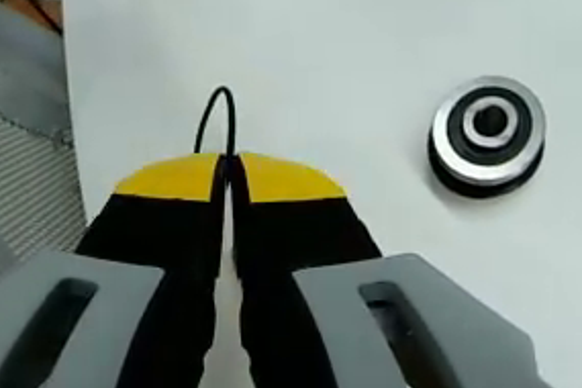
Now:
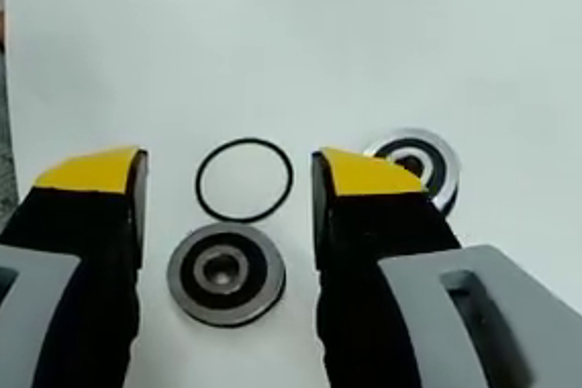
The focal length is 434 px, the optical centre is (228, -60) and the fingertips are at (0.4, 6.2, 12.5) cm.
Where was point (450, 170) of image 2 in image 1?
[536, 121]
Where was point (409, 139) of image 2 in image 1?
[490, 88]
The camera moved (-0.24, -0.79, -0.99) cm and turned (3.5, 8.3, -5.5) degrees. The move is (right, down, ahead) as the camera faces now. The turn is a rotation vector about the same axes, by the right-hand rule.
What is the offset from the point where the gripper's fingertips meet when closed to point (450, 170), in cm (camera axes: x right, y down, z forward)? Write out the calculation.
In image 1: (536, 121)
Lens distortion: too large to triangulate
Depth by eye ≈ 13.2 cm
Right of the camera ≈ 8.4 cm
Down from the camera ≈ 8.7 cm
From the fingertips = (right, down, depth) - fingertips = (8.4, 8.7, 13.2) - (0.4, 6.2, 12.5) = (8.0, 2.5, 0.7) cm
Between the fingers? no
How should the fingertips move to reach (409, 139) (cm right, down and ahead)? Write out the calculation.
In image 1: (490, 88)
Lens distortion: too large to triangulate
Depth by eye ≈ 14.9 cm
Right of the camera ≈ 7.2 cm
Down from the camera ≈ 7.9 cm
From the fingertips = (right, down, depth) - fingertips = (7.2, 7.9, 14.9) - (0.4, 6.2, 12.5) = (6.8, 1.7, 2.4) cm
Between the fingers? no
